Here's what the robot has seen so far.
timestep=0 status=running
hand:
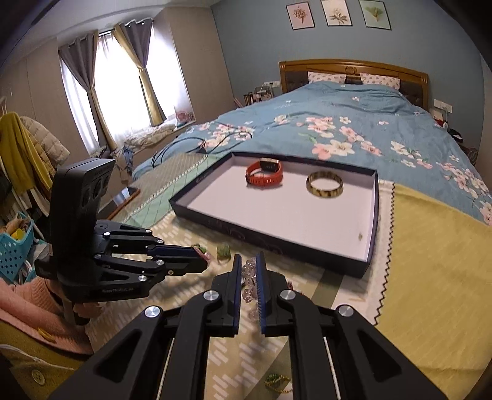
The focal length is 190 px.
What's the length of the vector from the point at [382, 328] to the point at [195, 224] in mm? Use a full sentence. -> distance from the point at [382, 328] to the point at [195, 224] is roughly 279 mm
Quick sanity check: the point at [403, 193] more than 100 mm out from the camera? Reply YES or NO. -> YES
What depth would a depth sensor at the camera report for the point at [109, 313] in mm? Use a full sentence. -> The depth of the point at [109, 313] is 177 mm.
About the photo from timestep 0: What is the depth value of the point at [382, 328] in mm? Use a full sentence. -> The distance between the lens and the point at [382, 328] is 117 mm.
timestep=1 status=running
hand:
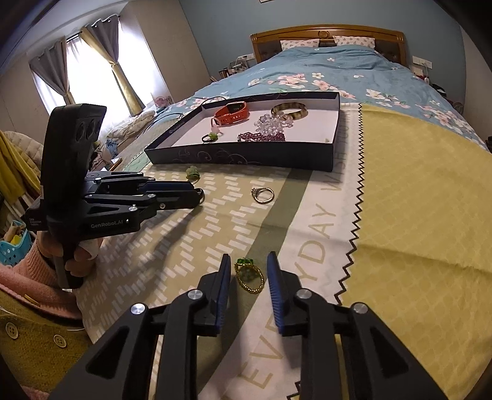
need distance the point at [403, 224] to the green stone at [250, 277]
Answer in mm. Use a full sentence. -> distance from the point at [403, 224] to the green stone at [250, 277] is roughly 127 mm
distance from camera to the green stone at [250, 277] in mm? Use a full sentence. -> The estimated depth of the green stone at [250, 277] from the camera is 126 mm.
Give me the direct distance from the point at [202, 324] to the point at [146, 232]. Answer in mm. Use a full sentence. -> As the crow flies, the point at [202, 324] to the point at [146, 232] is 156 mm.
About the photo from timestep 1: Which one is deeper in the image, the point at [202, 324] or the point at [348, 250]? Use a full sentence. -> As for the point at [348, 250] and the point at [202, 324], the farther away is the point at [348, 250].
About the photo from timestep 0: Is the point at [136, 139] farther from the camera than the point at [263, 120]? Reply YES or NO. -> YES
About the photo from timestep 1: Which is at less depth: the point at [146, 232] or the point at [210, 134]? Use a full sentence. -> Of the point at [146, 232] and the point at [210, 134], the lower depth value goes to the point at [146, 232].
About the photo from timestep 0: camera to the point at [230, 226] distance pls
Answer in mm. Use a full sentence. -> The image puts the point at [230, 226] at a depth of 231 mm.
